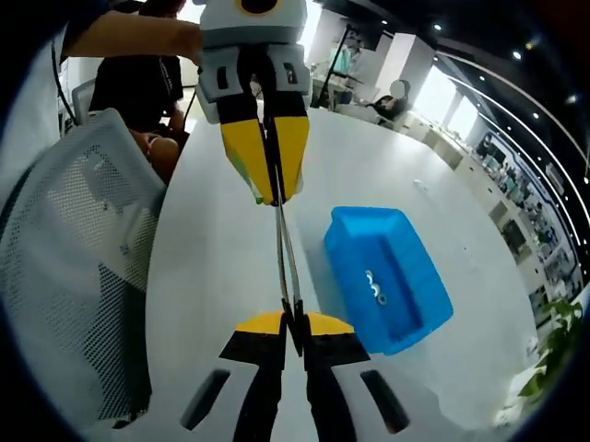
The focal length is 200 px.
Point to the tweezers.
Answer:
(285,245)

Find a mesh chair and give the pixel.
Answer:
[83,249]

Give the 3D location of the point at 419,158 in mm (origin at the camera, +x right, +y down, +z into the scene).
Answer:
(507, -274, 653)

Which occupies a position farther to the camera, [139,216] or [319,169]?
[319,169]

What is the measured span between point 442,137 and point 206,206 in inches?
132.34

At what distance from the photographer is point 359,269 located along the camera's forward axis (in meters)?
0.176

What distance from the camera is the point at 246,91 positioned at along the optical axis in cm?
9.5

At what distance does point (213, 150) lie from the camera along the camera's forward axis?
32.9cm

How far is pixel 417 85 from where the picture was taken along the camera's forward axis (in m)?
2.691

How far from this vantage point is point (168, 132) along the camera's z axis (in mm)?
663

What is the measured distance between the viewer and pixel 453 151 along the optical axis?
2.041 metres

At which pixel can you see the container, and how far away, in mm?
[420,295], 207 mm

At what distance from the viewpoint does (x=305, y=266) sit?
22.0 cm

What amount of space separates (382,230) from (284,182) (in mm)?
223

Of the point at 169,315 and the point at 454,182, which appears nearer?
the point at 169,315

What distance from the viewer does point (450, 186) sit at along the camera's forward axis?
585mm

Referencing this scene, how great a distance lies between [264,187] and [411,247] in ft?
0.746

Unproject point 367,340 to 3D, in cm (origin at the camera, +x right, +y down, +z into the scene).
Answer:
(6.9, 11.1, 15.7)

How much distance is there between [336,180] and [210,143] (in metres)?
0.262

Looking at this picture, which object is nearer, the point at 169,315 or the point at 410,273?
the point at 169,315
